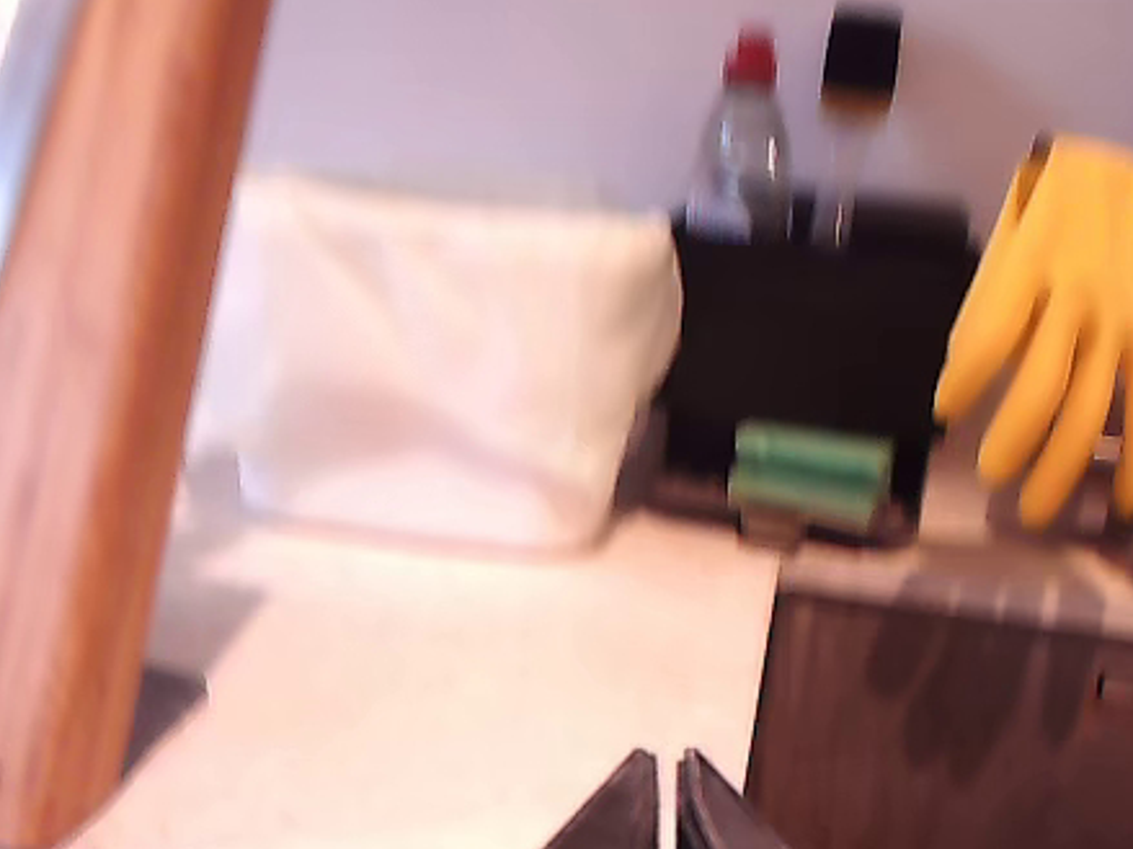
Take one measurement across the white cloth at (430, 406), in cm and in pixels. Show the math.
Physical span: about 17.6 cm
Edge pixels: (417, 538), (452, 202)
Apparent span = sqrt((452 - 417)^2 + (538 - 202)^2) = 338 px
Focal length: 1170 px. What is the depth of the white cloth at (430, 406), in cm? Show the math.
Depth = focal length * physical span / apparent span = 1170 * 17.6 / 338 = 60.9 cm
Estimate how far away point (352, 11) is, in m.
0.771
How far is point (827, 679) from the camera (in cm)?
75.1
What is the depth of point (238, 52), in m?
0.355
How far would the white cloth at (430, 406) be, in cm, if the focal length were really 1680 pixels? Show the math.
Depth = focal length * physical span / apparent span = 1680 * 17.6 / 338 = 87.5 cm
